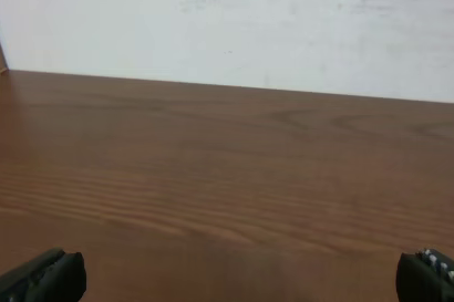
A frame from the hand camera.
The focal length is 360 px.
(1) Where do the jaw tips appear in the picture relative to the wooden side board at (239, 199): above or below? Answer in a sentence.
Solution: The jaw tips appear below the wooden side board at (239, 199) in the picture.
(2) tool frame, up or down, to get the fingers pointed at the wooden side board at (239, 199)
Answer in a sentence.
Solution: To aim directly at the wooden side board at (239, 199), the end effector must shift, in its own frame, down.
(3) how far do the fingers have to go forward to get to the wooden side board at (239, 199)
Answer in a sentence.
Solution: The approach depth from the fingertips to the wooden side board at (239, 199) is about 23.8 centimetres.
